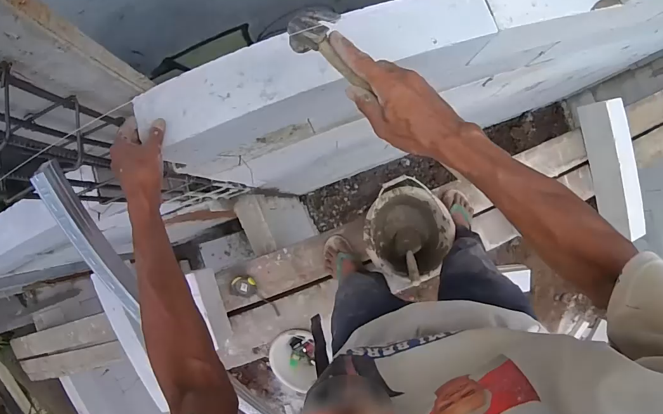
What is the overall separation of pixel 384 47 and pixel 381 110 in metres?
0.191

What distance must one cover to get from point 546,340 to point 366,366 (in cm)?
17.3

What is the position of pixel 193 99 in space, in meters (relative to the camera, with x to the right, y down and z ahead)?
(-0.217, -0.154, 0.559)

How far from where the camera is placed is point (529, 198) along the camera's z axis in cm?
35.3

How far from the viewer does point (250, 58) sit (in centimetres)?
55.1

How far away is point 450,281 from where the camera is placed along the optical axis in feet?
2.528

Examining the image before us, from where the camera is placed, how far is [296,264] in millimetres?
1385

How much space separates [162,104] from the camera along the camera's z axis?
0.560 meters

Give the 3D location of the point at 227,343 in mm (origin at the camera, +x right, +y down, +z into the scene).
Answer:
(-423, 529, 1427)

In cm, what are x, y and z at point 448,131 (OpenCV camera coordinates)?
(12.0, -7.8, 38.7)

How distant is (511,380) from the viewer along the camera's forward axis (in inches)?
10.28

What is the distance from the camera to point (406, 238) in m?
1.347

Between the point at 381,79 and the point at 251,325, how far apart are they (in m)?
1.266

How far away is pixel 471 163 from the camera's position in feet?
1.233

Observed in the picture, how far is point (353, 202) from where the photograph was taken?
303.5 centimetres

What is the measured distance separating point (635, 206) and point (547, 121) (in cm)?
231.3
